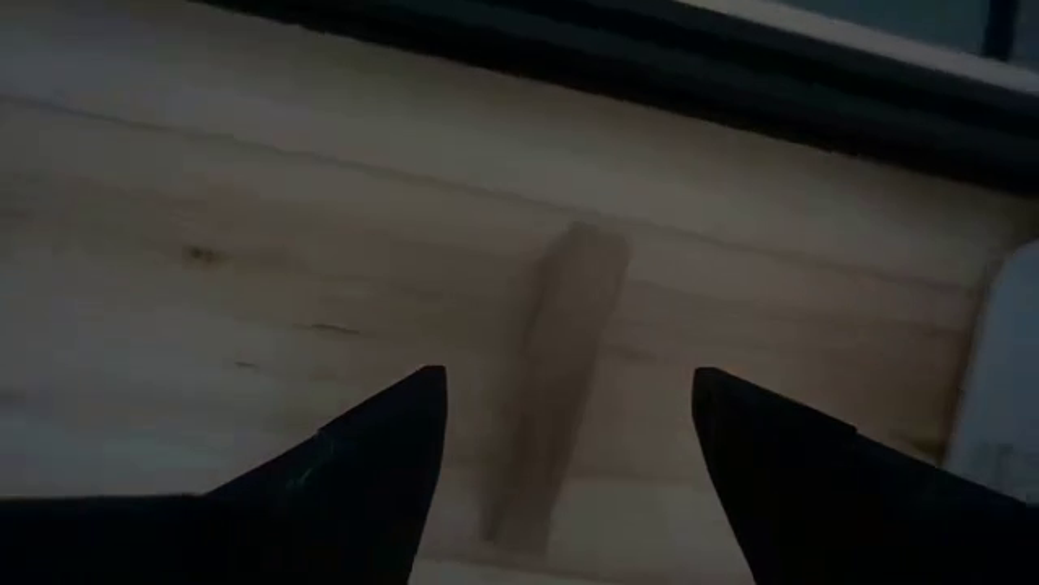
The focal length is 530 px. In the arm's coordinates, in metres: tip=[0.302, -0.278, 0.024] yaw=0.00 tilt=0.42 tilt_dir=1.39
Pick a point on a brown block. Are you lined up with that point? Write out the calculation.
Brown block: pixel (560, 327)
Where the gripper would land: (550, 369)
Offset right in the picture ≈ 0.003 m
Offset up in the picture ≈ 0.012 m
Picture right, in the arm's axes = (cos(yaw), sin(yaw)) = (cos(0.00), sin(0.00)) = (1.000, 0.000)
Picture up, in the arm's axes = (-sin(yaw), cos(yaw)) = (0.000, 1.000)
Move = offset right × picture right + offset up × picture up = 0.003 × (1.000, 0.000) + 0.012 × (0.000, 1.000) = (0.003, 0.012) m
Target = tip + move = (0.302, -0.278) + (0.003, 0.012) = (0.305, -0.266) m
Length of the move = √(0.003² + 0.012²) = 0.012 m
Lined up (within 0.02 m)? 0.012 < 0.02, so yes
